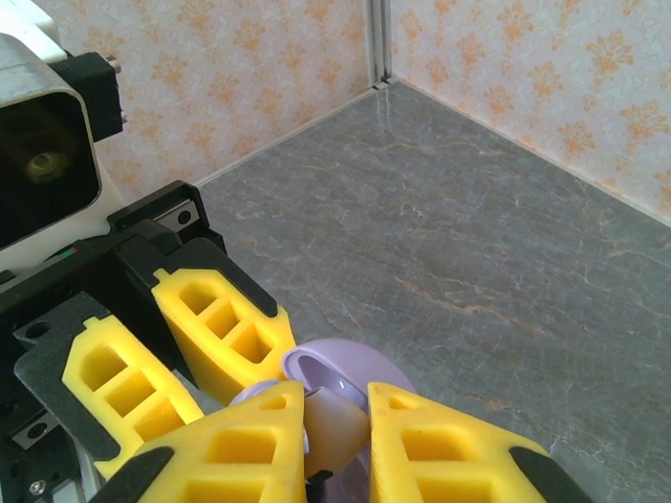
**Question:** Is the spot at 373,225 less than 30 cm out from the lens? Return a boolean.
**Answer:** false

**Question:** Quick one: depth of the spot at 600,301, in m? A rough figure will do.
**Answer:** 0.47

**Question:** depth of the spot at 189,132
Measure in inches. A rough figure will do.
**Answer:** 28

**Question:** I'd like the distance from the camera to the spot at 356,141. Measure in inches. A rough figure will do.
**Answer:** 28

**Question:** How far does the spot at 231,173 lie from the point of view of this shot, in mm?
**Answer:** 707

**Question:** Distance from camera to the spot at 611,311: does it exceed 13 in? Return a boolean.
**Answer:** true

